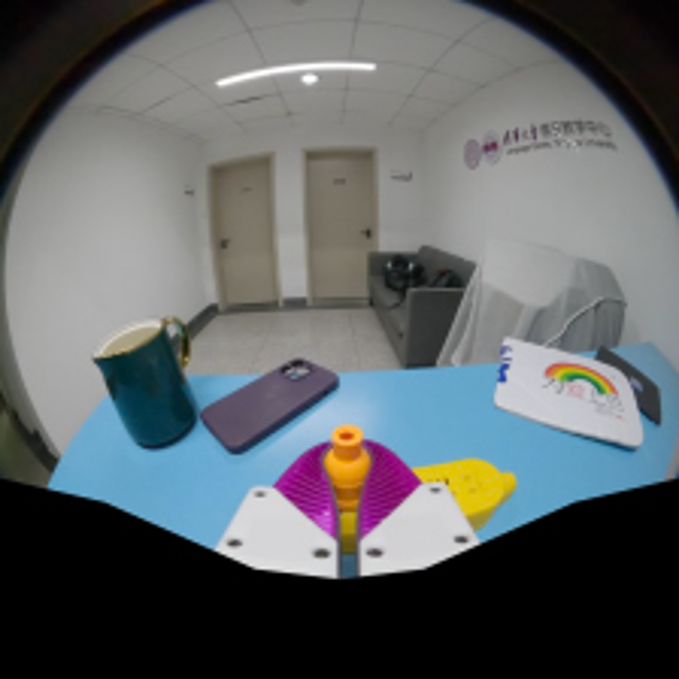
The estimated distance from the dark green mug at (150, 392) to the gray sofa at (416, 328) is 163.0 cm.
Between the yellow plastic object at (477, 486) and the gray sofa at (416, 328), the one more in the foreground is the yellow plastic object.
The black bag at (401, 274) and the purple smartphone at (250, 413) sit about 248.4 cm from each other.
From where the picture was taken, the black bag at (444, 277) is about 205.0 cm away.
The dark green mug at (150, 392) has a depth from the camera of 19.9 cm.
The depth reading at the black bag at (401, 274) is 253.7 cm.
